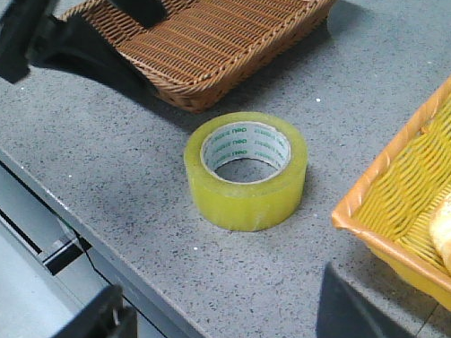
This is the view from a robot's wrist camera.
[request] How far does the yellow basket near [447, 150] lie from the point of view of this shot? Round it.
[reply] 16 inches.
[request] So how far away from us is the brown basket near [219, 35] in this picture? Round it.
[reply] 23 inches.
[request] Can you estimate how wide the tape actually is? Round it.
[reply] 4 inches.
